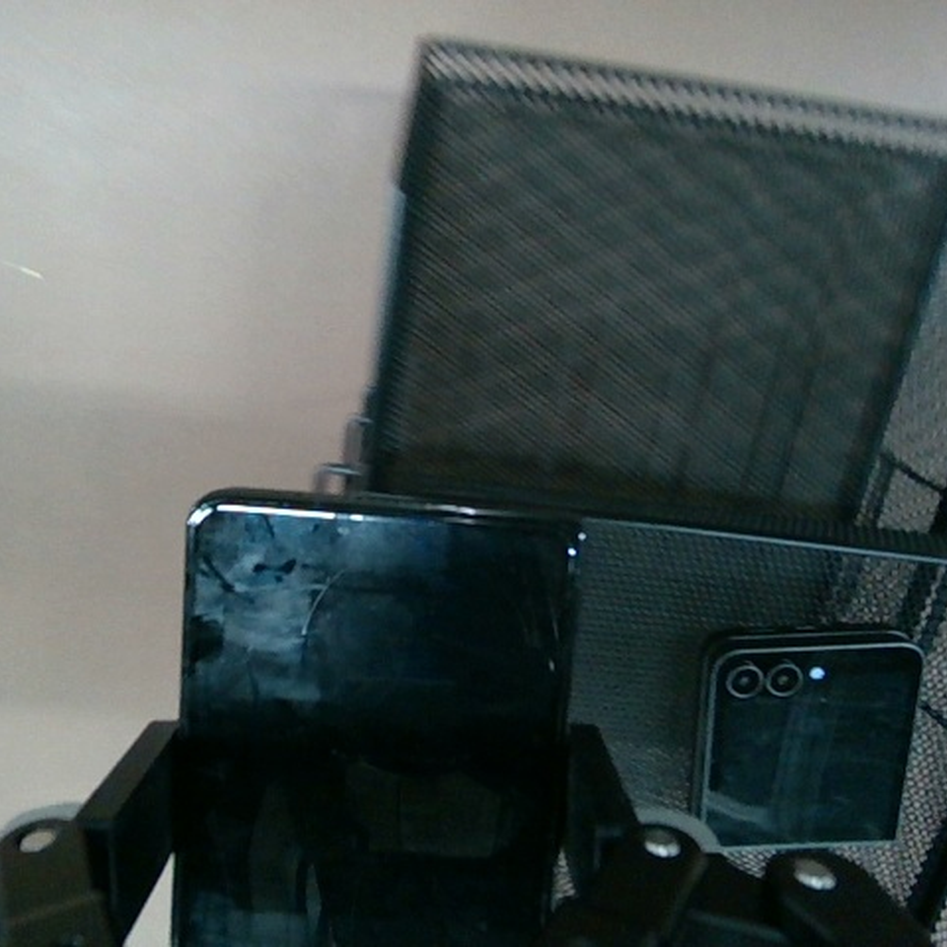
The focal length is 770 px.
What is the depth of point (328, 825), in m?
0.142
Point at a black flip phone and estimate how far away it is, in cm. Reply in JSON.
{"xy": [807, 709], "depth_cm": 26.0}
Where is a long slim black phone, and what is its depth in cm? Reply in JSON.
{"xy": [377, 642], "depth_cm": 14.0}
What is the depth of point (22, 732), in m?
0.420
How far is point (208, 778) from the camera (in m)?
0.142
